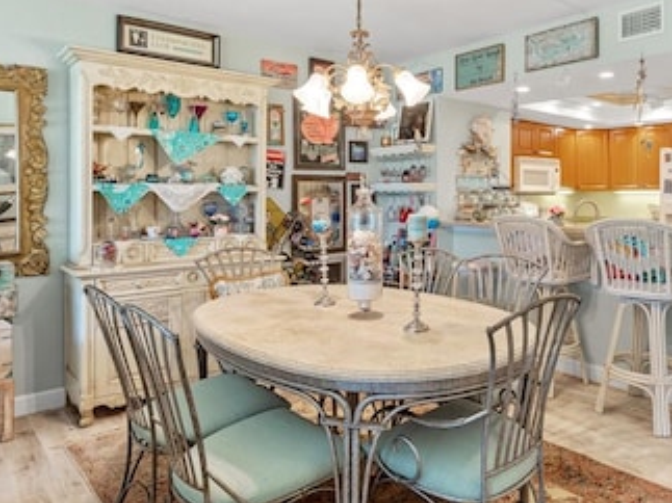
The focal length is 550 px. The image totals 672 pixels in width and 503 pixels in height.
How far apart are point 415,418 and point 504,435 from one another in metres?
0.30

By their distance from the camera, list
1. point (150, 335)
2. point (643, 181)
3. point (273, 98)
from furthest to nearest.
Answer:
1. point (643, 181)
2. point (273, 98)
3. point (150, 335)

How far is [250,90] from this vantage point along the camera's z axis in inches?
152

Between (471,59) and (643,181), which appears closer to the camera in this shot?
(471,59)

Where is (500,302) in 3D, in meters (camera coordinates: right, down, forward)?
(0.86, 0.26, 2.73)

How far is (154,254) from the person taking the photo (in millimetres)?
3695

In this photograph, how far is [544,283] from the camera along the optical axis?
3131mm

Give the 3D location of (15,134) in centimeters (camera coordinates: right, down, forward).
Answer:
(-176, -70, 349)

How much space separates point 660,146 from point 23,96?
18.9 ft

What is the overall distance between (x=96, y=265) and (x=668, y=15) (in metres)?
3.56

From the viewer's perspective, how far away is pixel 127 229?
12.8ft

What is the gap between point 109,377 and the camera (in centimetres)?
347

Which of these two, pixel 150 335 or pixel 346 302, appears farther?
pixel 346 302

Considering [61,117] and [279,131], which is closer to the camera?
[61,117]

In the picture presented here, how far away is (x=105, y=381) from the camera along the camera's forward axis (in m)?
3.46

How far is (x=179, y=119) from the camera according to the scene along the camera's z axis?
13.0 feet

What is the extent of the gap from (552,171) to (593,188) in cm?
96

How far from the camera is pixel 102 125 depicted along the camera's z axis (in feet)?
12.0

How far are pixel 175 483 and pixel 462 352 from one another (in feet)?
3.09

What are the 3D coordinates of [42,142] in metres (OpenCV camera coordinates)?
(-1.65, -0.67, 3.55)

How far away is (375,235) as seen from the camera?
209 centimetres

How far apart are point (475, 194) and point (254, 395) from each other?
2.97m

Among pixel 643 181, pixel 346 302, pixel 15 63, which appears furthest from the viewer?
pixel 643 181
